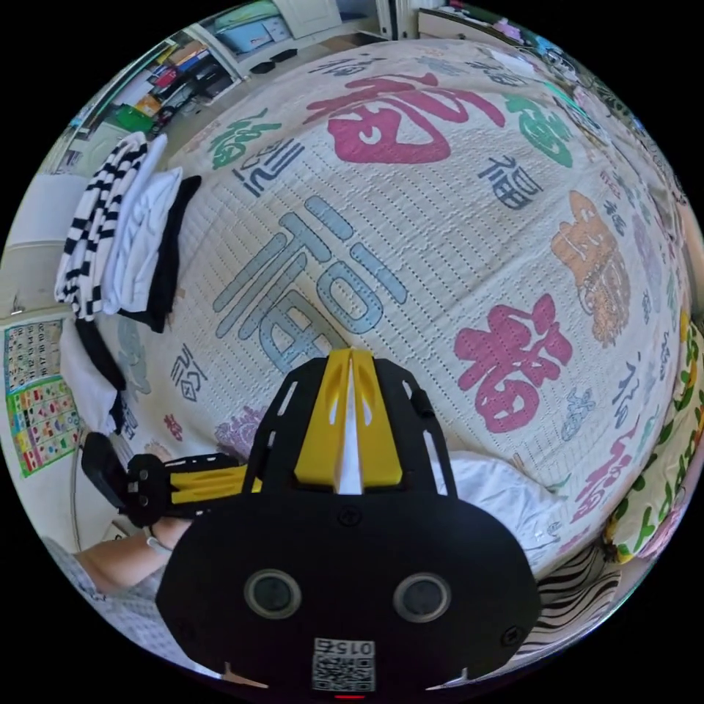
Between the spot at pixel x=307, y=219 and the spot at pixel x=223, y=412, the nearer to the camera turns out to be the spot at pixel x=307, y=219.
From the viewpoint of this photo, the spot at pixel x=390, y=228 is 13.0 centimeters away.
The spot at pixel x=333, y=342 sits 15.2 centimeters from the camera.
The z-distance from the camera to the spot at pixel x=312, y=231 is 13.7 centimeters.
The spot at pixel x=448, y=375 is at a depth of 14.4 centimeters.
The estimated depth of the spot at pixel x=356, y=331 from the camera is 14.8 centimeters.
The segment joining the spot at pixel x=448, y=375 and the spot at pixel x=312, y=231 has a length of 14.9 centimeters.
